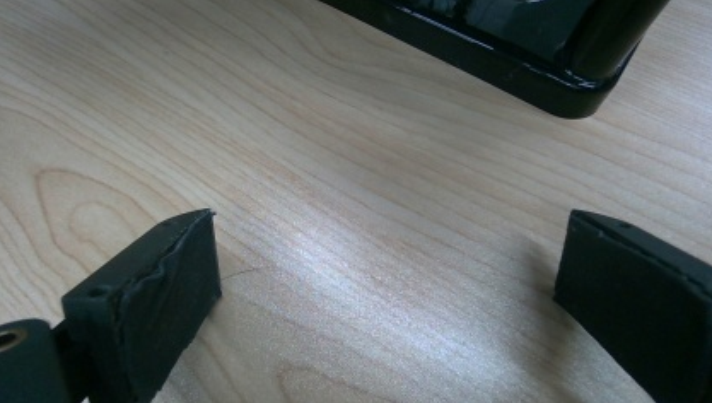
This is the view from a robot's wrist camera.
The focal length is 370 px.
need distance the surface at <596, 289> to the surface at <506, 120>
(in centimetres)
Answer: 6.7 cm.
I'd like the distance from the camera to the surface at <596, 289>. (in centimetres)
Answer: 7.4 cm.
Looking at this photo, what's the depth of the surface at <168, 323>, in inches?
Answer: 2.6 in.
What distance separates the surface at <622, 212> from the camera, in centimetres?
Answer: 10.8 cm.
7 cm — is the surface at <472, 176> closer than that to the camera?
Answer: No.
